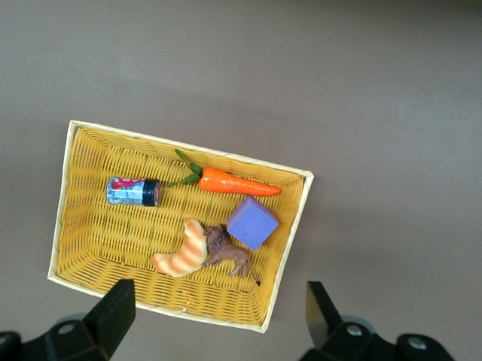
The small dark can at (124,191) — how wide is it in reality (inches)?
Around 1.6 in, I'd say.

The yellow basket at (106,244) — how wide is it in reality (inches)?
Around 14.9 in, I'd say.

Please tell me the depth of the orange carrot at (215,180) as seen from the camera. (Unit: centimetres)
It's roughly 48.7 cm from the lens.

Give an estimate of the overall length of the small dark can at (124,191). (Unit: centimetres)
Estimated 8.5 cm.

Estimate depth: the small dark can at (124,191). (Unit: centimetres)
It's 47.3 cm away.

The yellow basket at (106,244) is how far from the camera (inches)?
21.1 in or so.

